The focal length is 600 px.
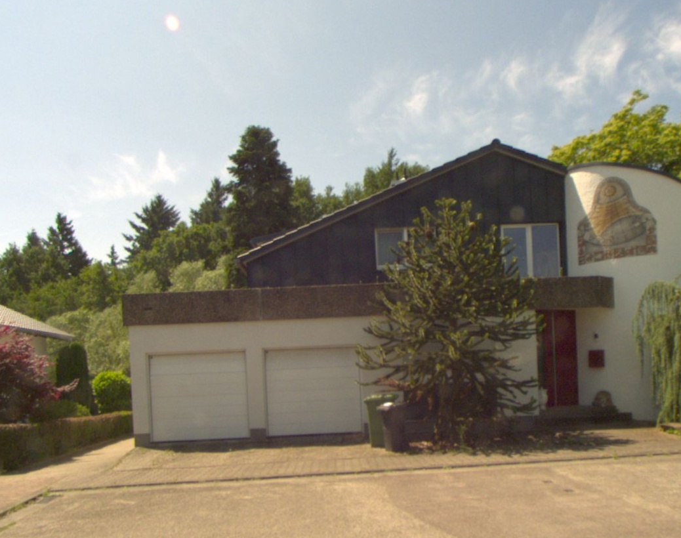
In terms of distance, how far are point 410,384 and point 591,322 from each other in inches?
197

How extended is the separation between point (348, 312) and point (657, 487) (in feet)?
26.1

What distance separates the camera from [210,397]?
13.9 metres

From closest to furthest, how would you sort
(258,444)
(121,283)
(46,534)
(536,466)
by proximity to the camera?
(46,534) < (536,466) < (258,444) < (121,283)

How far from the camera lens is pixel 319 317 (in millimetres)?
14031

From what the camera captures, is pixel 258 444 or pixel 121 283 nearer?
pixel 258 444

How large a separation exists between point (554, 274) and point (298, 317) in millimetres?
7531

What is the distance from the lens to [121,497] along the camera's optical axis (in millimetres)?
9041

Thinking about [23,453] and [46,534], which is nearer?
[46,534]

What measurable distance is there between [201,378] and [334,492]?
21.4 feet

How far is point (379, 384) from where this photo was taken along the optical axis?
13.9 m

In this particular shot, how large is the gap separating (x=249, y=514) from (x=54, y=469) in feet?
25.4

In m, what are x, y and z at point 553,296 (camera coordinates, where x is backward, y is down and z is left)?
(-14.13, 0.66, -5.07)

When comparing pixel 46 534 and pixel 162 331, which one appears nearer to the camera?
pixel 46 534

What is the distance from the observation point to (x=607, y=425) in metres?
13.5

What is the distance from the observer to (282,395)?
13.9m

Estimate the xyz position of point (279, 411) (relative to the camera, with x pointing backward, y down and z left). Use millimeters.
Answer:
(-13884, 3366, 1442)

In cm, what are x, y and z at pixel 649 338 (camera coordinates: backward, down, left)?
(-1395, 164, -738)

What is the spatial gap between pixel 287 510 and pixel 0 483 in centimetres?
685

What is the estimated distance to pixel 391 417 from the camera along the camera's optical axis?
36.6ft

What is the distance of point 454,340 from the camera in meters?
12.3

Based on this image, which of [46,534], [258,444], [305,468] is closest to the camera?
[46,534]

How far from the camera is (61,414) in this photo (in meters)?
19.3
